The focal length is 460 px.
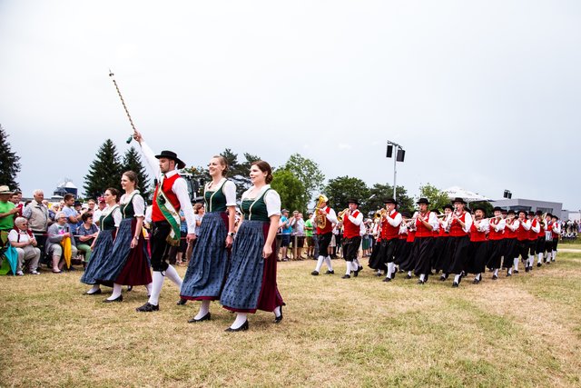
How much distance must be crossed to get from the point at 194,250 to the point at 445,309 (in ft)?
12.9

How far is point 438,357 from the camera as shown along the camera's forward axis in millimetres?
4496

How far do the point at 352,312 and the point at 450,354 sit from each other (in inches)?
84.8

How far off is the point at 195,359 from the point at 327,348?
133cm

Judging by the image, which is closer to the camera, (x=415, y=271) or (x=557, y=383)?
(x=557, y=383)

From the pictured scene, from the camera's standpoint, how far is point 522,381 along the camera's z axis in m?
4.02

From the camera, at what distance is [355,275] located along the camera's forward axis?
11.8 meters

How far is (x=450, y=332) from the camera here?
218 inches

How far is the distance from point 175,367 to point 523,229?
14.4 meters

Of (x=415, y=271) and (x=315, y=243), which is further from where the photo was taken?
(x=315, y=243)

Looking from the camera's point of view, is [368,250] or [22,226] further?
[368,250]

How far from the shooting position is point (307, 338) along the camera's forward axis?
5.10m

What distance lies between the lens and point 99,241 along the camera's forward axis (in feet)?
24.7

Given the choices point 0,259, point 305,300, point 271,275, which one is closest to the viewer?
point 271,275

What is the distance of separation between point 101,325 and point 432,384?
3.73m

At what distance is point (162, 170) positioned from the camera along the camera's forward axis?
242 inches

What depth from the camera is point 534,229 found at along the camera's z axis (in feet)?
52.0

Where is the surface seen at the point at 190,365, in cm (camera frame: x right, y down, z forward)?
(-87, 149, 404)

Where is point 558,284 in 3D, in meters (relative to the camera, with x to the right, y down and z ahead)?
(6.34, 2.14, 10.96)

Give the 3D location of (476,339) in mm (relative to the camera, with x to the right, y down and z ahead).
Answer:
(2101, 1643, 5250)

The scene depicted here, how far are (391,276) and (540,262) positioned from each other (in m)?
10.1

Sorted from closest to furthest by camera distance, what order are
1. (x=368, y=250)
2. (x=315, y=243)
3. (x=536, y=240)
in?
1. (x=536, y=240)
2. (x=315, y=243)
3. (x=368, y=250)

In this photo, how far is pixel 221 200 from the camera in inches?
231
